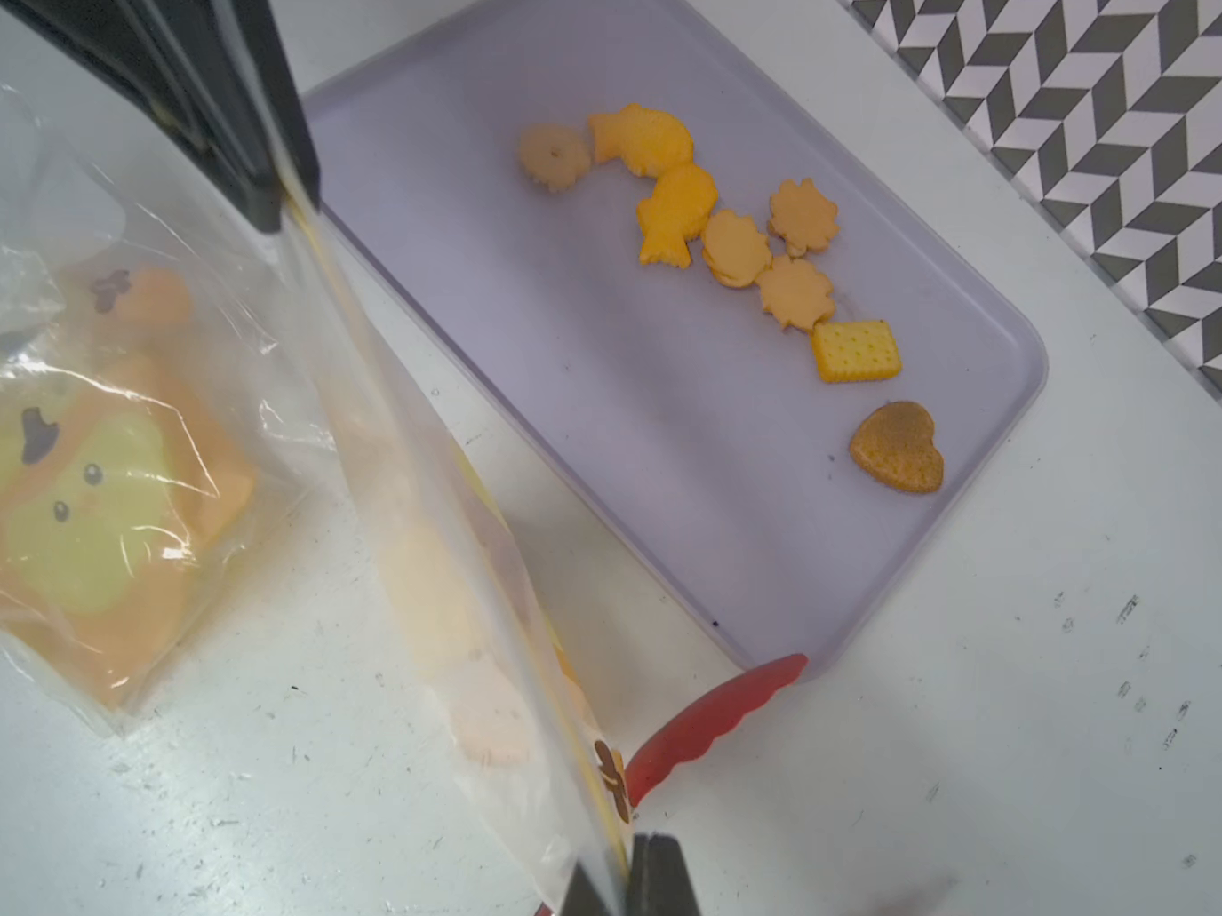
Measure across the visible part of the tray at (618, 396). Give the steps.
Real span ≈ 39.5 cm
Edge pixels: (424, 31), (927, 534)
Span in pixels = √((927 - 424)² + (534 - 31)²) = 711 px
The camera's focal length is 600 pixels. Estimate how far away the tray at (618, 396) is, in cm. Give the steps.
Distance = focal length · real span / span in pixels = 600 · 39.5 / 711 = 33.3 cm
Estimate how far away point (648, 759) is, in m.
0.255
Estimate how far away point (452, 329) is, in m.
0.305
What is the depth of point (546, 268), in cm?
32.4
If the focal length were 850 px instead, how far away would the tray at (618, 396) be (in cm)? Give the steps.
Distance = focal length · real span / span in pixels = 850 · 39.5 / 711 = 47.2 cm
